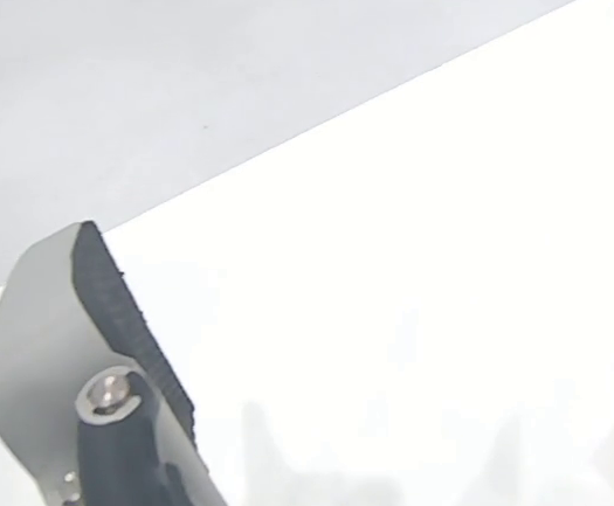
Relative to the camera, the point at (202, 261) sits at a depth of 0.29 m.
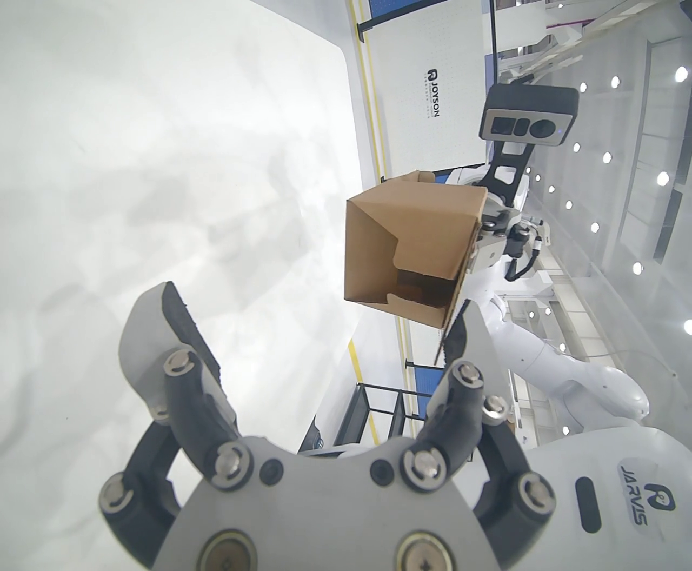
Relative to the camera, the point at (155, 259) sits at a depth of 0.20 m.
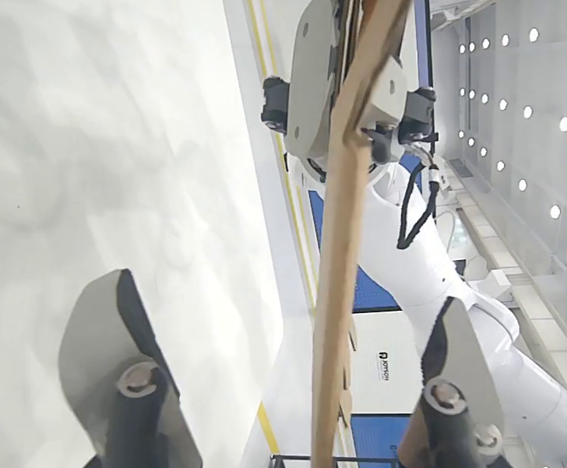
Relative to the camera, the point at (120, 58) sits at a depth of 0.34 m.
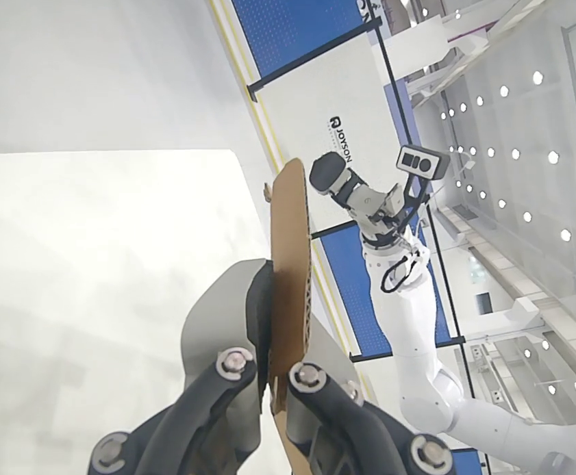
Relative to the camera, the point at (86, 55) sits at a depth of 1.31 m.
